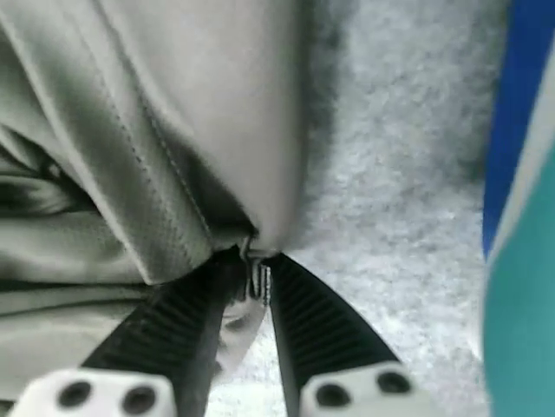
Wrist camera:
**I'm checking: pixel 409,335 further than 9 cm from the camera?**
Yes.

**Find out if pixel 438,220 is farther than 5 cm from the camera**
Yes.

**How much is the distance from pixel 72,317 to pixel 266,112, in centimeters? Roughly is fine. Reply in plain English.**
Just about 10 cm.

**Compute the depth of pixel 266,112 in camera coordinates. Answer in centimeters. Roughly is fine. Reply in plain English.**
Close to 9 cm.

**How far off is pixel 413,161 from pixel 409,335, in centimeters? Roughly is fine. Reply in plain English.**
approx 8 cm

**What's the depth of pixel 413,161 in this frame, in centimeters? Roughly is fine. Reply in plain English.**
Estimated at 10 cm.

**Estimate depth: pixel 338,21. Answer in centimeters. Roughly is fine. Reply in plain English.**
That's 8 cm.

